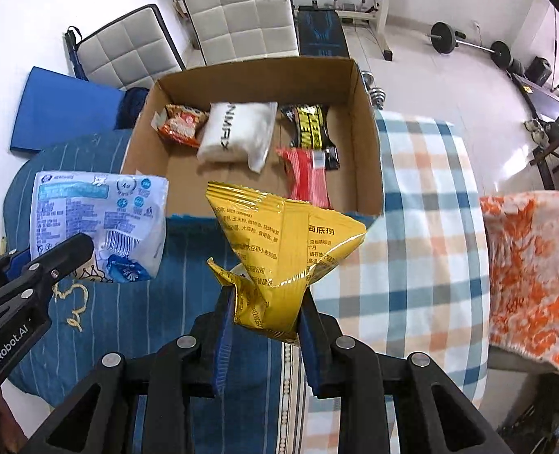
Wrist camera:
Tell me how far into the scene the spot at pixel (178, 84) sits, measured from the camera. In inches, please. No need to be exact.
It's 14 inches away.
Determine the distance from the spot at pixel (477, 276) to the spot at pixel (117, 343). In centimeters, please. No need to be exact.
Somewhere around 62 centimeters.
